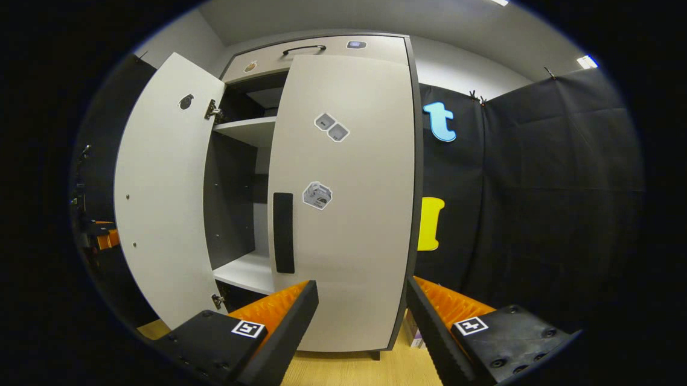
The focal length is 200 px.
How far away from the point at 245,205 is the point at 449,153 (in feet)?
3.296

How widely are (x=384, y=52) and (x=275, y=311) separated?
0.544 metres

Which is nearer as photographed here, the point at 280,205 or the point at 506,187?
the point at 280,205

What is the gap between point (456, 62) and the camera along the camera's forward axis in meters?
0.966

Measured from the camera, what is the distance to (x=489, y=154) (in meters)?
0.862

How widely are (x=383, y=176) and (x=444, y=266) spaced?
0.917 m

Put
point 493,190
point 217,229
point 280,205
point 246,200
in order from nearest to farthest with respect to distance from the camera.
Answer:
1. point 280,205
2. point 217,229
3. point 246,200
4. point 493,190

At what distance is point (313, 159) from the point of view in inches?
12.71

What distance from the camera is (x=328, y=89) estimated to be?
32.1 cm

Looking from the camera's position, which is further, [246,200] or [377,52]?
[246,200]

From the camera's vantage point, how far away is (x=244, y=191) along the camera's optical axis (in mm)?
627

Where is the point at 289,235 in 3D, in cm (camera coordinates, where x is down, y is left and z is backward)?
(8.3, 9.5, -32.0)

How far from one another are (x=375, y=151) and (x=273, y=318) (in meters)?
0.302

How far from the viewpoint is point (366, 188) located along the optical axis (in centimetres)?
32.1

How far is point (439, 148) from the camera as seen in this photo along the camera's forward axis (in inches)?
35.85

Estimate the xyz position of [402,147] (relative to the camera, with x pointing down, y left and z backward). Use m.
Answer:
(-0.091, -0.102, -0.319)

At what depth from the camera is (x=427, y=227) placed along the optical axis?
89.7cm

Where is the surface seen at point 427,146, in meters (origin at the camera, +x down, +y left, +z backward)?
(-0.279, -0.431, -0.913)

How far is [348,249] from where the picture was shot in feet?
1.069

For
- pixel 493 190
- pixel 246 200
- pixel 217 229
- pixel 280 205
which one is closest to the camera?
pixel 280 205

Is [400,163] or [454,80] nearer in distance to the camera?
[400,163]

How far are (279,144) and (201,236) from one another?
1.113 feet

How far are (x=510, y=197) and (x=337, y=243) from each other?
36.72 inches
